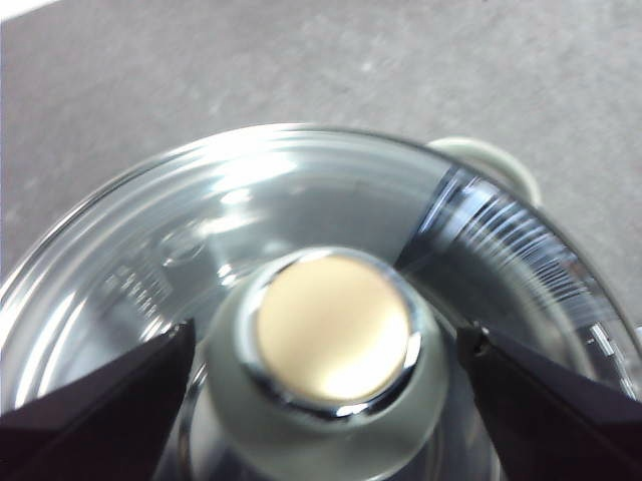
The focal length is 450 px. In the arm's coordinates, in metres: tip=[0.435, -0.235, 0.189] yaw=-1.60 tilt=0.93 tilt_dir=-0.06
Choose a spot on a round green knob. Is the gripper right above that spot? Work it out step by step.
Round green knob: pixel (331, 346)
Spot straight below the gripper: (328, 332)
Gap right in the picture: about 0.000 m
Gap up in the picture: about -0.010 m
Picture right, in the arm's axes = (cos(yaw), sin(yaw)) = (cos(-1.60), sin(-1.60)) = (-0.029, -1.000)
Picture up, in the arm's axes = (-sin(yaw), cos(yaw)) = (1.000, -0.029)
Move = gap right * picture right + gap up * picture up = 0.000 * (-0.029, -1.000) + (-0.010) * (1.000, -0.029) = (-0.010, 0.000) m
Goal = tip + move = (0.435, -0.235) + (-0.010, 0.000) = (0.425, -0.235) m
Distance to move = sqrt((-0.010)^2 + 0.000^2) = 0.010 m
Lined up (within 0.02 m)? 0.010 < 0.02, so yes
